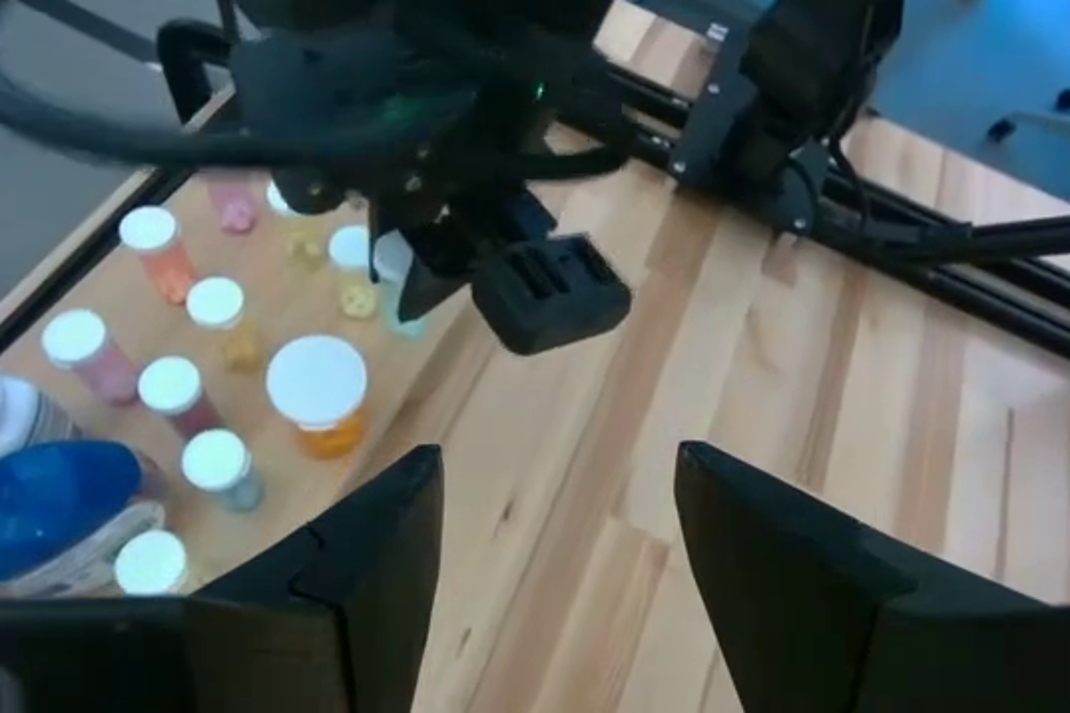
Input: Which piece, left or right, would the rounded blue bottle at [44, 512] land in if the picture were sliced top to bottom at a point between the rounded blue bottle at [44, 512] and the yellowish bottle at [218, 297]?
Output: left
Input: Is the yellowish bottle at [218, 297] most distant from the left or right edge of the photo?
Output: right
Input: Which side of the cap at [315, 383] needs a block so the rounded blue bottle at [44, 512] can't slide sideways into it, right or left, from the camera's view?
Output: left
Input: Moving sideways, through which edge could the cap at [315, 383] leave the frame after the shorter trip: left or right?
Output: left
Input: For a loop over y counting up from 0 in top-left-origin pixel coordinates, which is reached first, the rounded blue bottle at [44, 512] or the cap at [315, 383]?
Output: the cap
